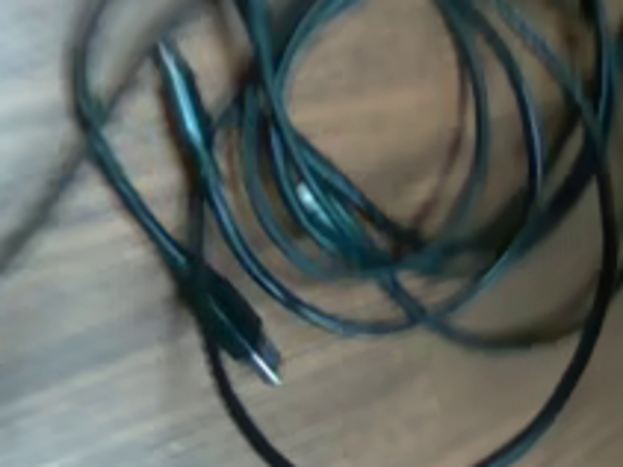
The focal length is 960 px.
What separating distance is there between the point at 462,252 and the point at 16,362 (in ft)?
0.508

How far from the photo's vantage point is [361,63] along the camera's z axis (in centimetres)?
30.8

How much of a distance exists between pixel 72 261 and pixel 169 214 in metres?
0.032

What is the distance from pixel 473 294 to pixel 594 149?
72 mm

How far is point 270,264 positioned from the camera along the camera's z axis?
29.8cm

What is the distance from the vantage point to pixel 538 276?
0.354 m

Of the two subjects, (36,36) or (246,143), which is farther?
(246,143)

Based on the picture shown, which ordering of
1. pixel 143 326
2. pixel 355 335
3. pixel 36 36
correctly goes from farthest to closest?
pixel 355 335, pixel 143 326, pixel 36 36

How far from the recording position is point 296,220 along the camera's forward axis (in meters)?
0.298

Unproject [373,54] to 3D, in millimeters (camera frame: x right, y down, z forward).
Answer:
(19, -57, 310)

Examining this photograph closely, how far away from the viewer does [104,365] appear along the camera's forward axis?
274mm

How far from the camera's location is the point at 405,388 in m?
0.329

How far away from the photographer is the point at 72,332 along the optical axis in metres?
0.268

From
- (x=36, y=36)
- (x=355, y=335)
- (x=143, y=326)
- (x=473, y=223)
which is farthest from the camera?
(x=473, y=223)

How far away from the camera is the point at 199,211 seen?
28.4 centimetres

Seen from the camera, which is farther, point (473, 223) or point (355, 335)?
point (473, 223)

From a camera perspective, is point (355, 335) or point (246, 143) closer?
point (246, 143)

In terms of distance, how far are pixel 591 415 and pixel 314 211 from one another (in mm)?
149

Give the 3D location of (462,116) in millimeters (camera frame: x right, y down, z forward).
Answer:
(50, -40, 330)

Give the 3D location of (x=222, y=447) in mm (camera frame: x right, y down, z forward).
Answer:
(-28, 66, 295)

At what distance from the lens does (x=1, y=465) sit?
26.2 cm

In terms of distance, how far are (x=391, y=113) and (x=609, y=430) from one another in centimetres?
16.0

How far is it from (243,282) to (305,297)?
0.074 feet
